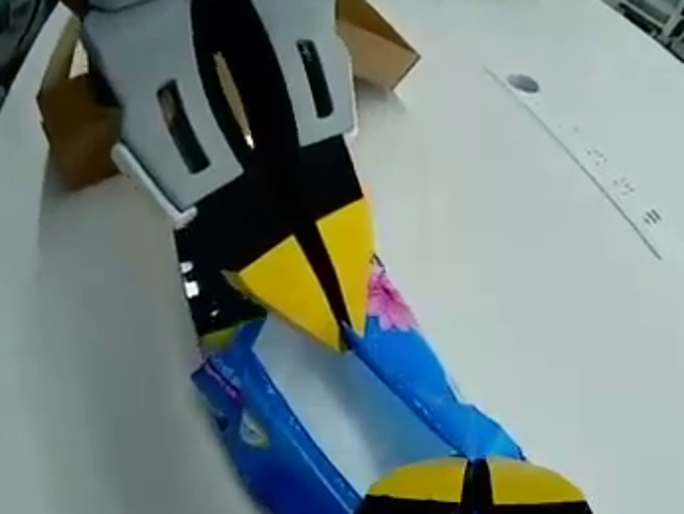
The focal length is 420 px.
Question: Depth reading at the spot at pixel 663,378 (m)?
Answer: 0.217 m

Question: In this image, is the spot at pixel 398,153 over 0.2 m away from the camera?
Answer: yes

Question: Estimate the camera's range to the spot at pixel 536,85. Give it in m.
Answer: 0.418 m

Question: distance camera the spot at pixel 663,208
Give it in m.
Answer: 0.320 m

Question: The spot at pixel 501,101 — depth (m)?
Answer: 0.387 m

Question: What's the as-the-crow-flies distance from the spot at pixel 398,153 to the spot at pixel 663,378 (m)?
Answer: 0.265 m

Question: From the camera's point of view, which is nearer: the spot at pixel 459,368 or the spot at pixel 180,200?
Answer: the spot at pixel 180,200

